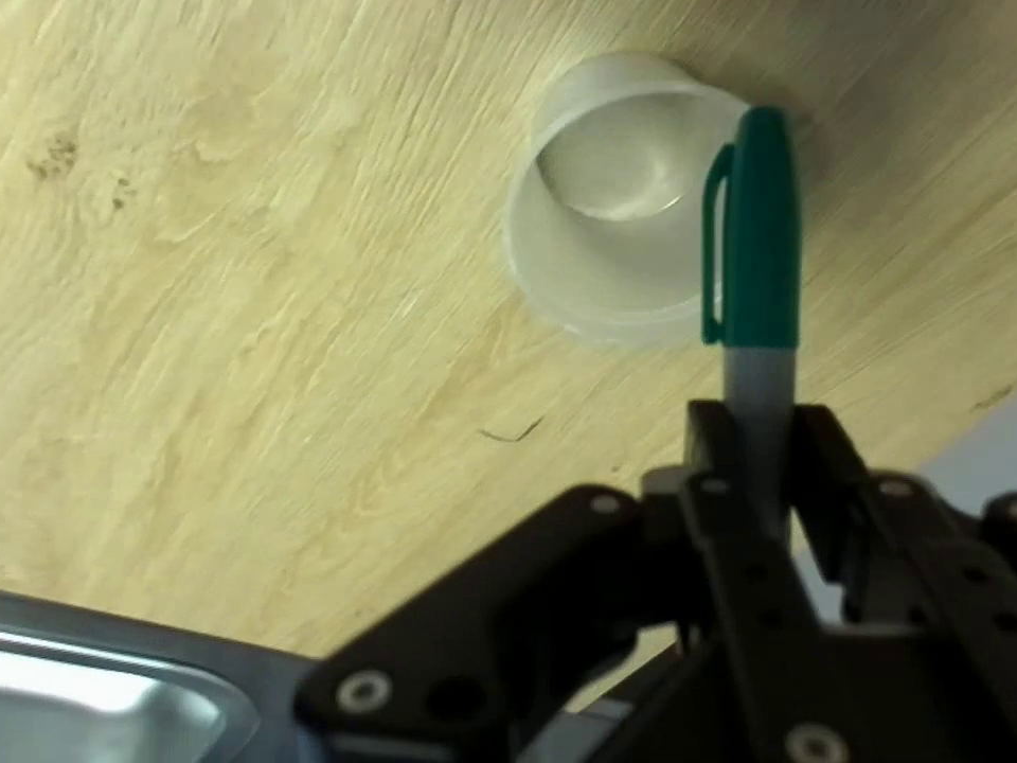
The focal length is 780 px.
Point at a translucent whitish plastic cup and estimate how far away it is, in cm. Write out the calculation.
Pixel: (634, 125)
Endpoints: (588, 337), (648, 55)
Size in the image = sqrt((648 - 588)^2 + (337 - 55)^2) = 288 px
Real size ≈ 11.7 cm
Depth = focal length * real size / size in the image = 780 * 11.7 / 288 = 31.7 cm
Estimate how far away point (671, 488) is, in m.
0.136
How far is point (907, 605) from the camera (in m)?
0.104
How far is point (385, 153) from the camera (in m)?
0.343
